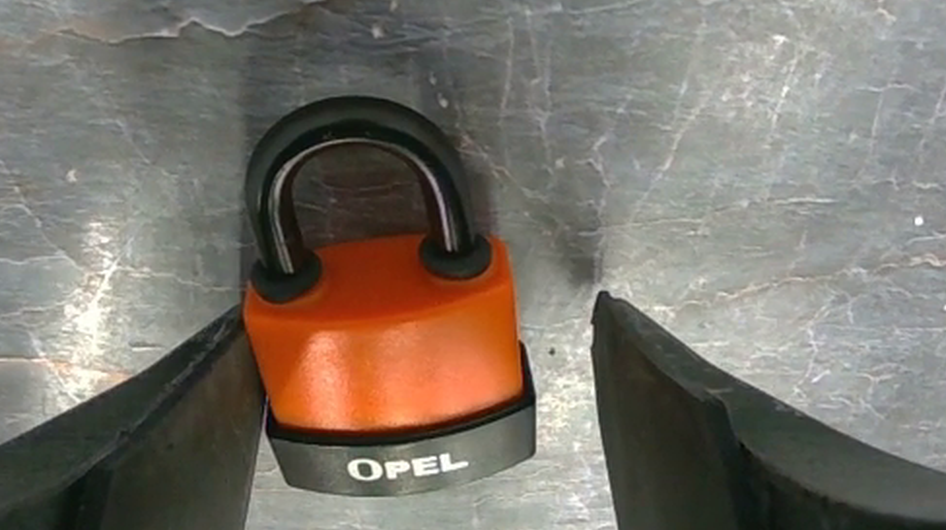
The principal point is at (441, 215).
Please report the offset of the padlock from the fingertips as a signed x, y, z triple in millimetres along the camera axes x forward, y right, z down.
-27, -6, -4

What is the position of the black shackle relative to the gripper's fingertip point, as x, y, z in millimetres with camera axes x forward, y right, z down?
-33, -10, -32

